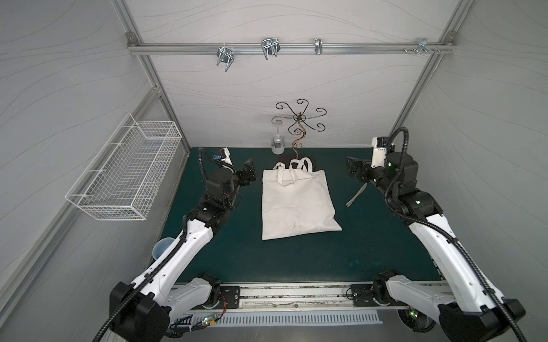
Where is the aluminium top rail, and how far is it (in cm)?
(134, 48), 78.1 cm
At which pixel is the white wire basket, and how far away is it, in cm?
(124, 181), 69.7 cm
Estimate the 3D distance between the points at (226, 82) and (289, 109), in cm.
31.6
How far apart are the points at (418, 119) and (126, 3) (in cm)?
128.0
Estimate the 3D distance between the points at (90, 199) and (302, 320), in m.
0.758
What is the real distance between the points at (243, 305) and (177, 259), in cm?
41.5
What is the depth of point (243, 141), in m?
1.213
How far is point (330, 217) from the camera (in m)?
0.916
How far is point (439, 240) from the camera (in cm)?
43.7
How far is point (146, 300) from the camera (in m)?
0.382
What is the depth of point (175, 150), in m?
0.776
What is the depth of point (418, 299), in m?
0.534
